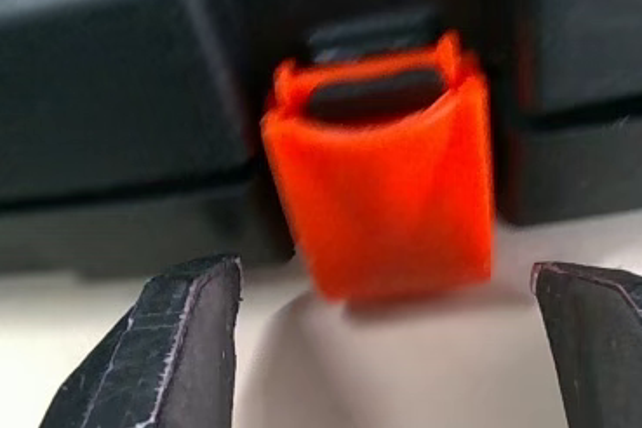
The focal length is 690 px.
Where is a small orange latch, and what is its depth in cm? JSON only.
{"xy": [385, 174], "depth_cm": 8.4}
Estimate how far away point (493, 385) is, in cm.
10.1
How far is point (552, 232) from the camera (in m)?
0.12
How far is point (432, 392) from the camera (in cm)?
10.2
